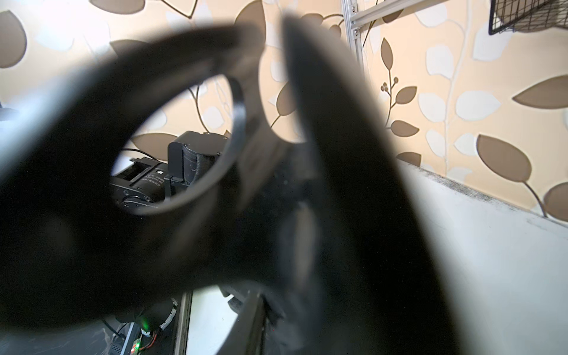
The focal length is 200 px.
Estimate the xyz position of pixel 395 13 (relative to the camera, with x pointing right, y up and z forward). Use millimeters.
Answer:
(281, 396, 524)

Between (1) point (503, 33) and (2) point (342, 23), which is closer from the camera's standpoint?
(1) point (503, 33)

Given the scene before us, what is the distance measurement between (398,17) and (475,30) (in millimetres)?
196

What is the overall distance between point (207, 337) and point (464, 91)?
72.1cm

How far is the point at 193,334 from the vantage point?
1.311 ft

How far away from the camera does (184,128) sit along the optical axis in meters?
0.626

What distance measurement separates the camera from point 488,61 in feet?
1.259

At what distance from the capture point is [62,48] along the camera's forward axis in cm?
48.5

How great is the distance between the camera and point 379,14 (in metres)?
0.551

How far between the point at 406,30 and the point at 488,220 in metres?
0.462

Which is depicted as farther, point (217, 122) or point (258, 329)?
point (217, 122)

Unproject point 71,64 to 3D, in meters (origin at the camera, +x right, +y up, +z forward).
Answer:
(-0.547, 0.257, 0.499)

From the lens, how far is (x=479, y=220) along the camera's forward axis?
0.406 m

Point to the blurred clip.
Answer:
(239, 105)

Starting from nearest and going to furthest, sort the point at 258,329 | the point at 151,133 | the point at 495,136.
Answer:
1. the point at 258,329
2. the point at 495,136
3. the point at 151,133

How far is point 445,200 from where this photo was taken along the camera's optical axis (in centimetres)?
47.4

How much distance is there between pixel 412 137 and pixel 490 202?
0.253m

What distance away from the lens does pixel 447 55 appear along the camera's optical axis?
44.4 cm
